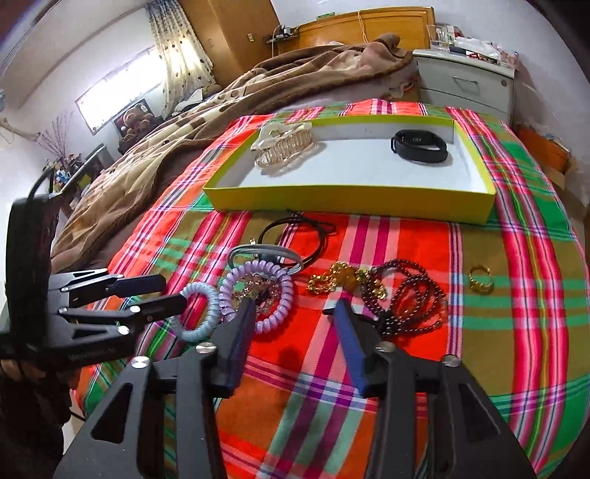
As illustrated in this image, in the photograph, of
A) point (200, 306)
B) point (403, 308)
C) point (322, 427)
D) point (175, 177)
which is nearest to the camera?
point (322, 427)

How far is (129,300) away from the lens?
0.659 feet

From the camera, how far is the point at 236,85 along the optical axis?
1.076m

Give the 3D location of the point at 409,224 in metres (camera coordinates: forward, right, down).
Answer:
(0.164, 0.092, -0.018)

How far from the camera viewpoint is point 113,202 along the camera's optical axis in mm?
610

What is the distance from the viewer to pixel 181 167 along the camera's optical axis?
20.02 inches

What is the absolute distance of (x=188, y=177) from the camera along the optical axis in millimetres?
353

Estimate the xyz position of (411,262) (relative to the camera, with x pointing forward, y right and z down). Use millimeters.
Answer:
(143, 82, 10)

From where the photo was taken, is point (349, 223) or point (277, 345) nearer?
point (277, 345)

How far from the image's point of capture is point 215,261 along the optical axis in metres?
0.204

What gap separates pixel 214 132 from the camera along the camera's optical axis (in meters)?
0.533

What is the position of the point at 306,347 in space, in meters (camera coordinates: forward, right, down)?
(0.131, 0.008, 0.062)

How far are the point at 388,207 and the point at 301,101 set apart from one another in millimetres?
530

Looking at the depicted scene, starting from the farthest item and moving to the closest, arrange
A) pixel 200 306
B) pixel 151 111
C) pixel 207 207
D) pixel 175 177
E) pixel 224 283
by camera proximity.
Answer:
1. pixel 151 111
2. pixel 175 177
3. pixel 207 207
4. pixel 200 306
5. pixel 224 283

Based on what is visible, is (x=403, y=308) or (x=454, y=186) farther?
(x=454, y=186)

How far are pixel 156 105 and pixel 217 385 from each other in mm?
2727

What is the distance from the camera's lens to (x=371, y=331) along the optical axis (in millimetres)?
87

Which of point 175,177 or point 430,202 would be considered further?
point 175,177

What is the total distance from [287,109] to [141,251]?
505 millimetres

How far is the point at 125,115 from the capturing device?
1545mm

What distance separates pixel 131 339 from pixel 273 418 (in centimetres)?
9.8

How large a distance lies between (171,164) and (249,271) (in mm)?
490

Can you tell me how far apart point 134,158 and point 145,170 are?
50.6 centimetres
